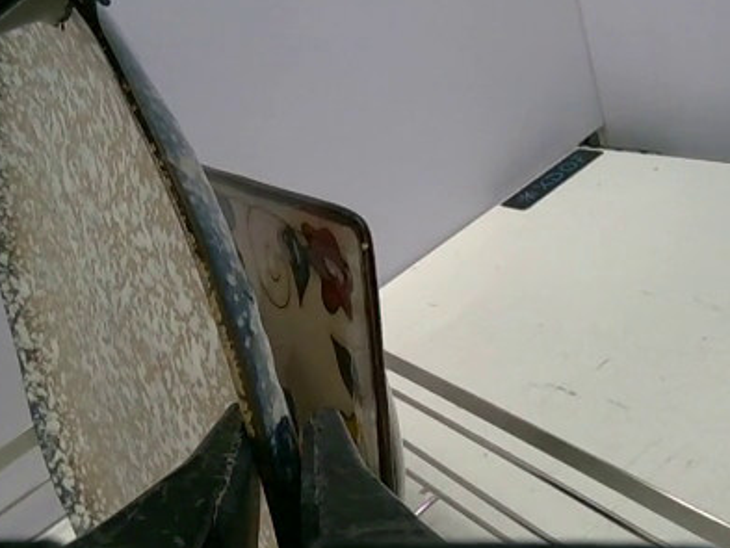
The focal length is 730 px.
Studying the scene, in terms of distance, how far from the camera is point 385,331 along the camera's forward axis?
60.0 cm

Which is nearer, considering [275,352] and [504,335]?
[275,352]

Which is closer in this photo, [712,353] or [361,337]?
[361,337]

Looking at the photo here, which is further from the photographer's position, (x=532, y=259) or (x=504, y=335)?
(x=532, y=259)

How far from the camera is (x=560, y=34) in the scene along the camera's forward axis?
2.360 ft

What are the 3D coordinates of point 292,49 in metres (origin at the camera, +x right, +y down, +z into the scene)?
(-0.056, -0.171, 0.573)

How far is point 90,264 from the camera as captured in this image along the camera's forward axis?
23.3 centimetres

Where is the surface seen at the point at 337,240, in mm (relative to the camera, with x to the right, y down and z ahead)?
(-10, -11, 260)

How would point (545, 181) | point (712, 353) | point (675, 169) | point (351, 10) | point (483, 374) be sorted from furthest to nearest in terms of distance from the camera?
1. point (545, 181)
2. point (675, 169)
3. point (351, 10)
4. point (483, 374)
5. point (712, 353)

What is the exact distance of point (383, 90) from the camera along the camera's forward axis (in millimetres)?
628

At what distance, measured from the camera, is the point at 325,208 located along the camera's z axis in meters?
0.26

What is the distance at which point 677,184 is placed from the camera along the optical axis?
0.63m

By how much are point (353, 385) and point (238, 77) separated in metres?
0.34

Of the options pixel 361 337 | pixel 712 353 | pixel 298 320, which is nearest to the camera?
pixel 361 337

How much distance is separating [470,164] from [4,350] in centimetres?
43.4

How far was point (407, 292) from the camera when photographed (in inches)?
25.24

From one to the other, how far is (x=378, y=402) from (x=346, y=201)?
386mm

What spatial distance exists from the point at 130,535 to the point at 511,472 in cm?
38.1

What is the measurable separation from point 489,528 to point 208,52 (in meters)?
0.38

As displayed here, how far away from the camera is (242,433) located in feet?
0.39

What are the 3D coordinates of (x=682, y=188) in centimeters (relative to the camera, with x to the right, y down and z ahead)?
(26.0, -6.9, 62.3)

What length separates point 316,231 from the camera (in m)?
0.27

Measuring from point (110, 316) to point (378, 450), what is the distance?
0.359ft
